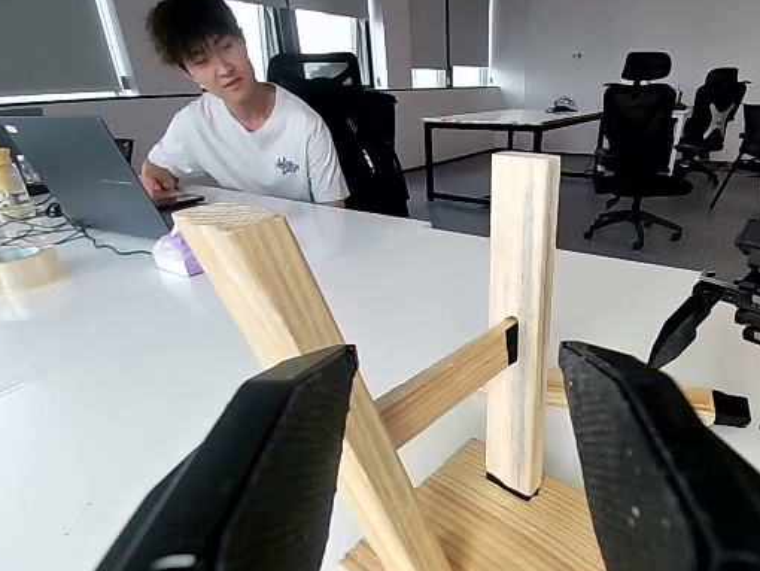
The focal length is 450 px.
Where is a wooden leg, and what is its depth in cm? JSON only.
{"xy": [523, 178], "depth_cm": 24.5}
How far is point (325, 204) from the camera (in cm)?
125.7
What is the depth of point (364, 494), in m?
0.191
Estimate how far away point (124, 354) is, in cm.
52.7
